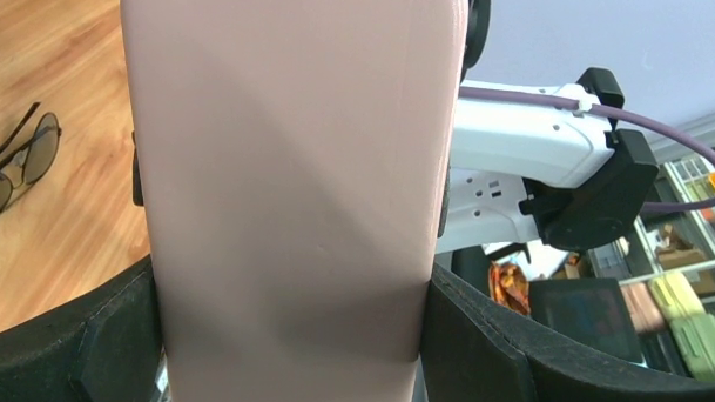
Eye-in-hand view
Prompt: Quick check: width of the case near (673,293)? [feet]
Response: 0.8 feet.

